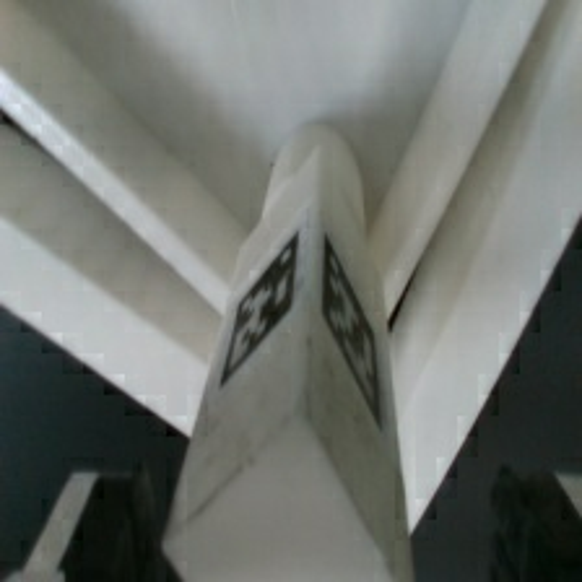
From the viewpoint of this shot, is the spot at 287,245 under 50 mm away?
Nope.
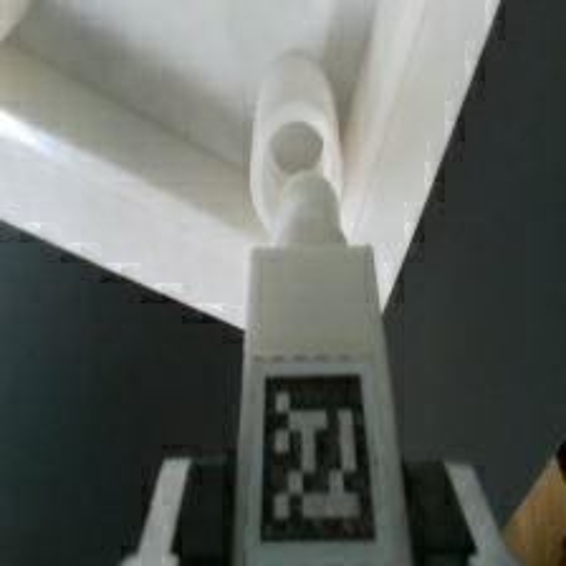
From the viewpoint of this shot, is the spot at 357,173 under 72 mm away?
Nope.
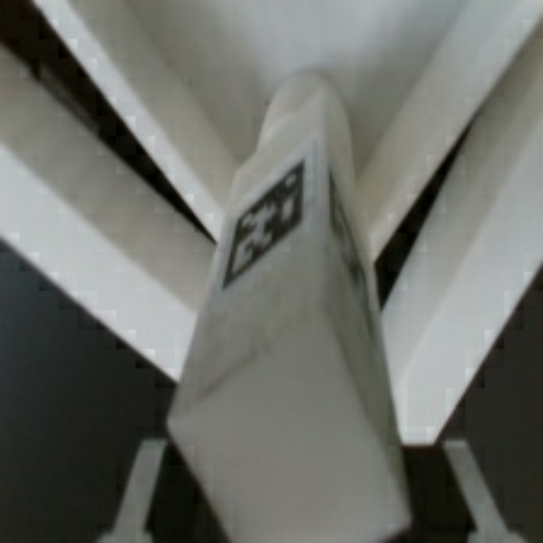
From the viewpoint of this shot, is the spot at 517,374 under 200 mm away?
Yep.
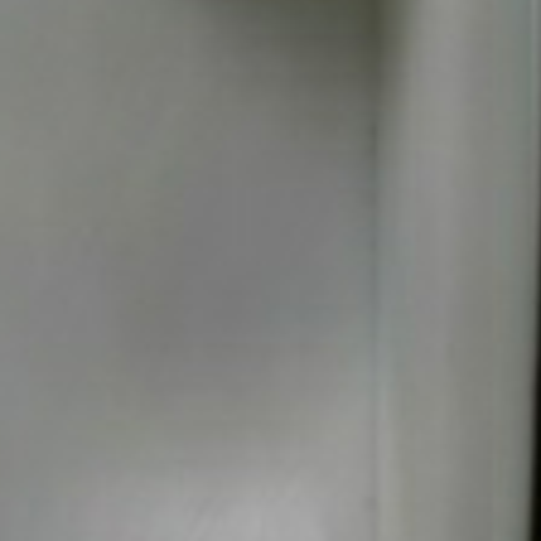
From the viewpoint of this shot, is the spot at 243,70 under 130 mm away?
Yep.
